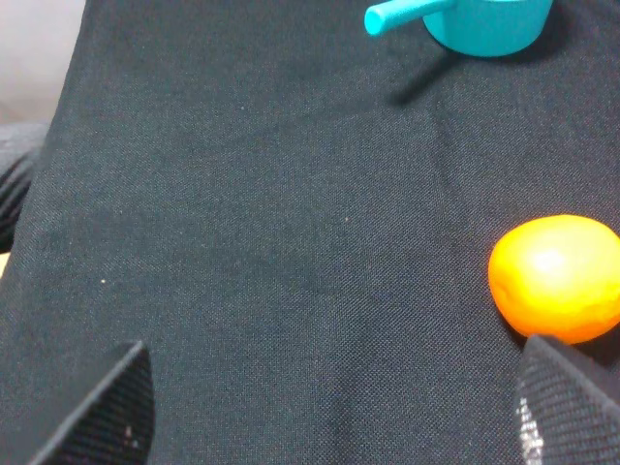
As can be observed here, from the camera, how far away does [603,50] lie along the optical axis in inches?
19.27

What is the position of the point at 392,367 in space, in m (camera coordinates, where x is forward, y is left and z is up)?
(0.363, -0.048, -0.081)

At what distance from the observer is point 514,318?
1.134 ft

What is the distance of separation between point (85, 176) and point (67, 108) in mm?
77

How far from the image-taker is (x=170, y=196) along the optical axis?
0.433 metres

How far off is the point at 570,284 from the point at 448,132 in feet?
0.559

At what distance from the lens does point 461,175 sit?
17.03 inches

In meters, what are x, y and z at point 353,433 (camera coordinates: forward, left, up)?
(0.344, -0.022, -0.115)

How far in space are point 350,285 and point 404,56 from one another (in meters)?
0.216

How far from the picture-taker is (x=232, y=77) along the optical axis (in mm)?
491

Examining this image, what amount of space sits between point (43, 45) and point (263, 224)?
0.570 meters

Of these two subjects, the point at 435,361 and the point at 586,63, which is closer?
the point at 435,361

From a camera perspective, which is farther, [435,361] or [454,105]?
[454,105]

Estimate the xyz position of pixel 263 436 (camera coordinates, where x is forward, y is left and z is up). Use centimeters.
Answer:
(34.5, 3.0, -11.7)

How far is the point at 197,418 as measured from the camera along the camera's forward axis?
0.351 meters

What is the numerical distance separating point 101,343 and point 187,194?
0.122 metres

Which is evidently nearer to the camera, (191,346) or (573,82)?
(191,346)

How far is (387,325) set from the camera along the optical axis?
1.235ft

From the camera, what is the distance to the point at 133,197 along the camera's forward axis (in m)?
0.433

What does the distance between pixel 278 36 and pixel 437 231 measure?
0.760 ft

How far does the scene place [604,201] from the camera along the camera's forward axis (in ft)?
1.367
